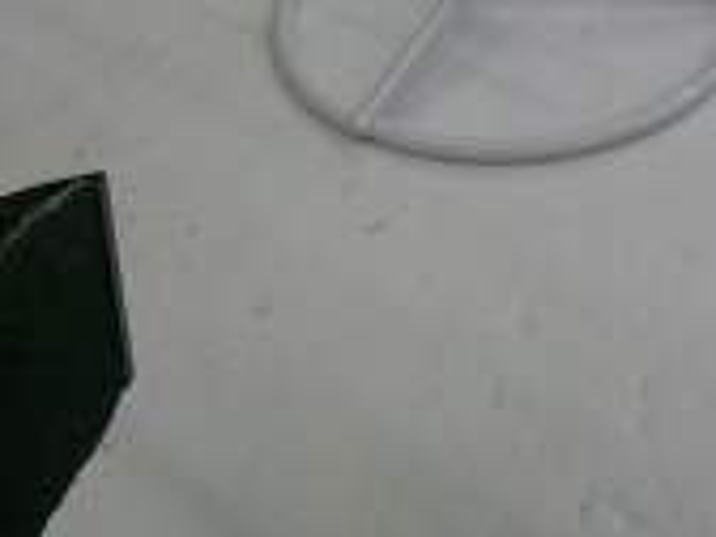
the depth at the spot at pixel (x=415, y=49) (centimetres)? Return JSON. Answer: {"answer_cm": 24}
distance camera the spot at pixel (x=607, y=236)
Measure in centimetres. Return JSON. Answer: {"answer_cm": 20}
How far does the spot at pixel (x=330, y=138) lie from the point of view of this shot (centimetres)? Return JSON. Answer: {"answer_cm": 23}
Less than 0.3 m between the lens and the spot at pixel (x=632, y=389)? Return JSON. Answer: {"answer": true}
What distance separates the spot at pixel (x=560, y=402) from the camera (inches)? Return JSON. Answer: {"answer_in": 7}
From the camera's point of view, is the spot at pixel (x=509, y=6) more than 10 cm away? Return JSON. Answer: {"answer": true}
